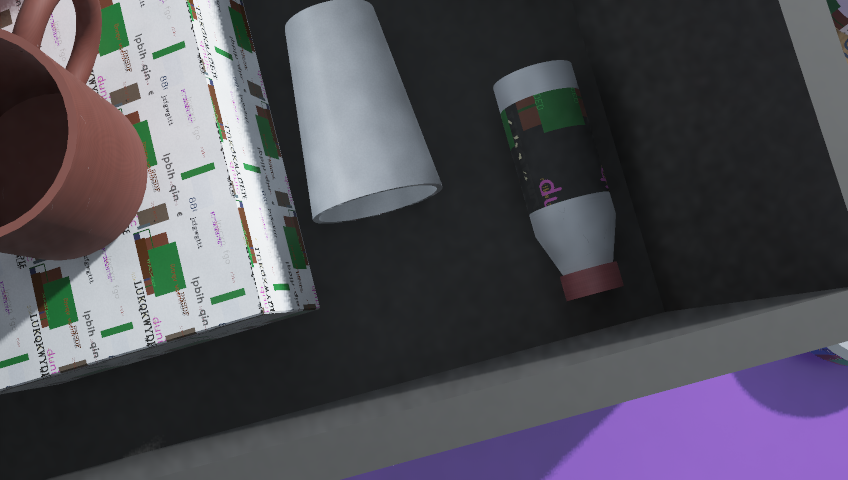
Which is the more faraway one, pixel 63,189 or the bottle at 561,174?

the bottle at 561,174

Quick one: depth of pixel 110,208, in centimetres?

34.8cm

Given 10cm, is pixel 832,313 nearer the camera than that?

no

What's the distance from my viewpoint to pixel 283,131, in centimetres?

47.8cm

what depth is the cup at 354,116 at
Answer in centimetres.

41.4cm

